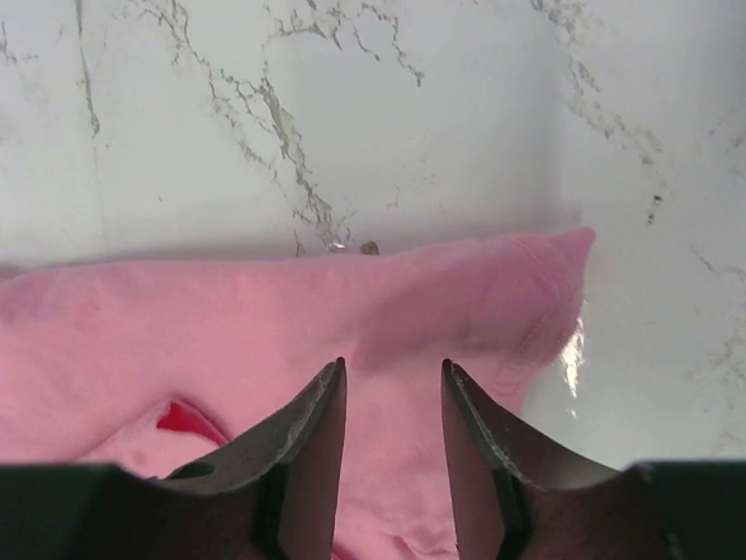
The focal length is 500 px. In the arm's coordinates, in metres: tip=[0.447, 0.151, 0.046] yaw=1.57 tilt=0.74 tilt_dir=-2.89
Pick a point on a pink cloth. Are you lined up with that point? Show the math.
Pink cloth: at (119, 356)
Spot straight below the gripper: (406, 357)
Gap right in the image ~ -0.113 m
Gap up in the image ~ -0.005 m
Image right, in the arm's axes = (cos(yaw), sin(yaw)) = (cos(1.57), sin(1.57)) = (0.001, 1.000)
Image up, in the arm's axes = (-sin(yaw), cos(yaw)) = (-1.000, 0.001)
Move = gap right * image right + gap up * image up = -0.113 * (0.001, 1.000) + (-0.005) * (-1.000, 0.001) = (0.005, -0.113) m
Target = tip + move = (0.447, 0.151) + (0.005, -0.113) = (0.452, 0.038) m
Length of the move = sqrt(0.005**2 + (-0.113)**2) = 0.113 m
Lined up (within 0.02 m)? 0.113 >= 0.02, so no
